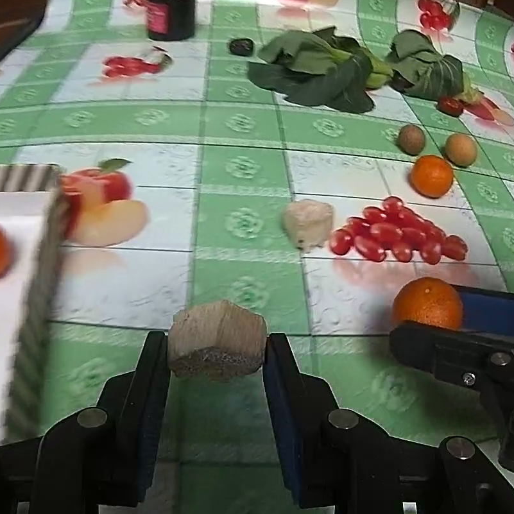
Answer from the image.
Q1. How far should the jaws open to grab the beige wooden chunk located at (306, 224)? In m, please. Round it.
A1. 0.03 m

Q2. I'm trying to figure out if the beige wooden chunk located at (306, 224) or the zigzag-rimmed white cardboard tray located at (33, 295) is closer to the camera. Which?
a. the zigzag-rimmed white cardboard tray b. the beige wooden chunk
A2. a

